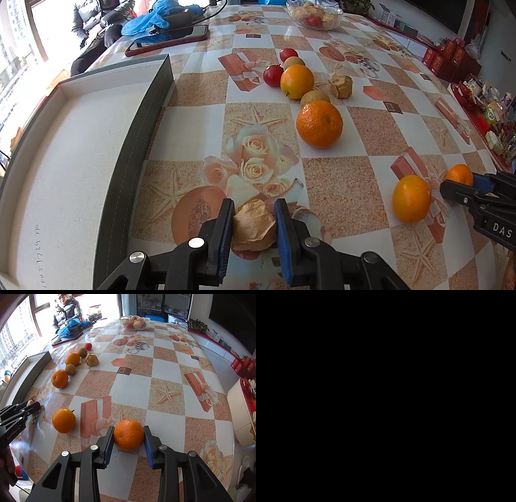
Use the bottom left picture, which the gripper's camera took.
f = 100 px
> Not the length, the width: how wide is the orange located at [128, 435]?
I'd say 0.033 m.
